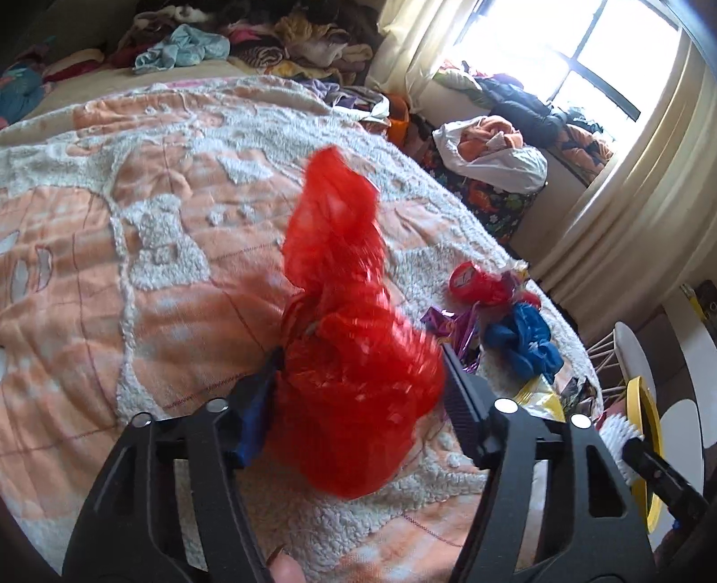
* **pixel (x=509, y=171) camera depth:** 32.3 in
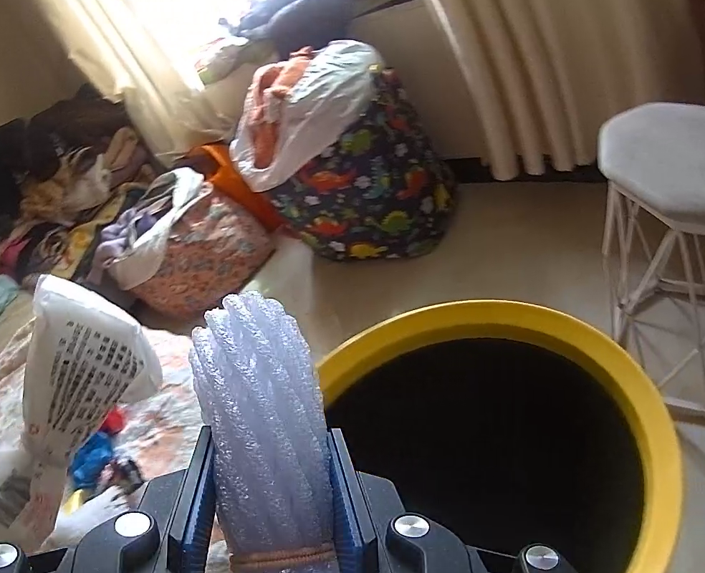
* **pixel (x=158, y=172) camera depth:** 70.8 in
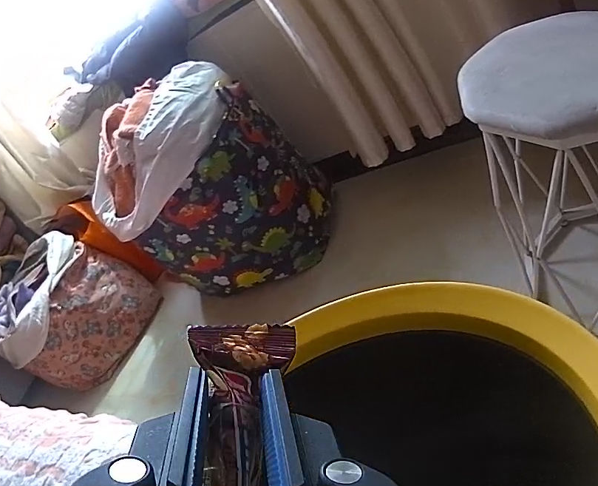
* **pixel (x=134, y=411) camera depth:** 46.4 in
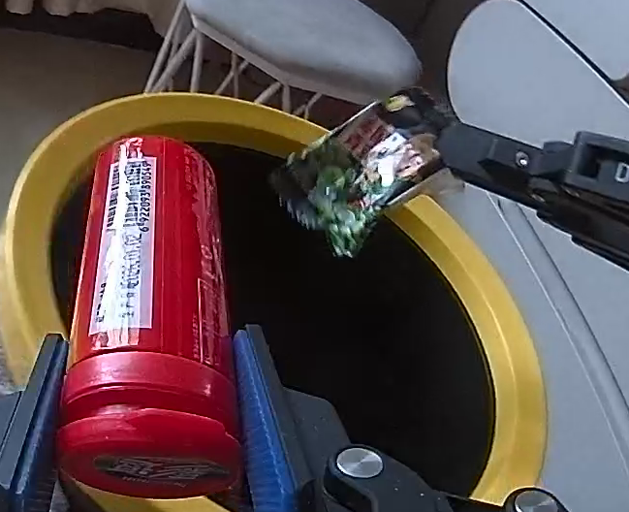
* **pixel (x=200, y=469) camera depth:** 4.0 in
